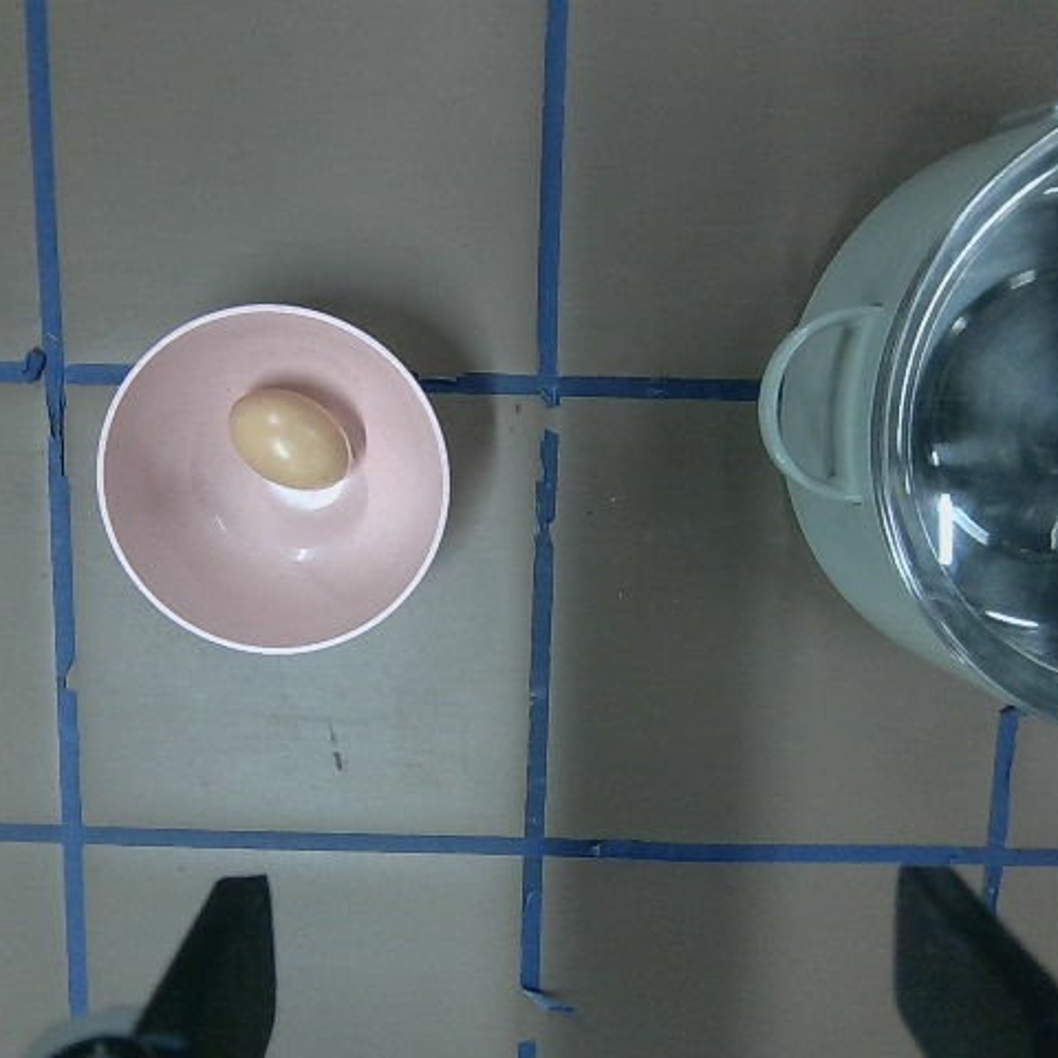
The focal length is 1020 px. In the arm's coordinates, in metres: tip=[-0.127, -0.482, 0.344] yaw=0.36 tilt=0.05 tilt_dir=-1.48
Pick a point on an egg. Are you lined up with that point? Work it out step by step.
Egg: at (287, 439)
Spot straight below the gripper: (531, 542)
Offset right in the picture ~ -0.111 m
Offset up in the picture ~ 0.054 m
Picture right, in the arm's axes = (cos(yaw), sin(yaw)) = (cos(0.36), sin(0.36)) = (0.936, 0.352)
Picture up, in the arm's axes = (-sin(yaw), cos(yaw)) = (-0.352, 0.936)
Move = offset right * picture right + offset up * picture up = -0.111 * (0.936, 0.352) + 0.054 * (-0.352, 0.936) = (-0.123, 0.011) m
Target = tip + move = (-0.127, -0.482) + (-0.123, 0.011) = (-0.250, -0.471) m
Distance to move = sqrt((-0.123)**2 + 0.011**2) = 0.123 m
Lined up (within 0.02 m)? 0.123 >= 0.02, so no
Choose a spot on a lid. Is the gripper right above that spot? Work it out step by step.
Lid: at (1037, 408)
Spot straight below the gripper: (531, 542)
Offset right in the picture ~ 0.220 m
Offset up in the picture ~ 0.065 m
Picture right, in the arm's axes = (cos(yaw), sin(yaw)) = (cos(0.36), sin(0.36)) = (0.936, 0.352)
Picture up, in the arm's axes = (-sin(yaw), cos(yaw)) = (-0.352, 0.936)
Move = offset right * picture right + offset up * picture up = 0.220 * (0.936, 0.352) + 0.065 * (-0.352, 0.936) = (0.183, 0.138) m
Target = tip + move = (-0.127, -0.482) + (0.183, 0.138) = (0.056, -0.344) m
Distance to move = sqrt(0.183**2 + 0.138**2) = 0.229 m
Lined up (within 0.02 m)? 0.229 >= 0.02, so no
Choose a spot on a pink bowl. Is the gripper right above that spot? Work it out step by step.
Pink bowl: at (263, 567)
Spot straight below the gripper: (531, 542)
Offset right in the picture ~ -0.130 m
Offset up in the picture ~ -0.009 m
Picture right, in the arm's axes = (cos(yaw), sin(yaw)) = (cos(0.36), sin(0.36)) = (0.936, 0.352)
Picture up, in the arm's axes = (-sin(yaw), cos(yaw)) = (-0.352, 0.936)
Move = offset right * picture right + offset up * picture up = -0.130 * (0.936, 0.352) + (-0.009) * (-0.352, 0.936) = (-0.119, -0.054) m
Target = tip + move = (-0.127, -0.482) + (-0.119, -0.054) = (-0.246, -0.536) m
Distance to move = sqrt((-0.119)**2 + (-0.054)**2) = 0.131 m
Lined up (within 0.02 m)? 0.131 >= 0.02, so no
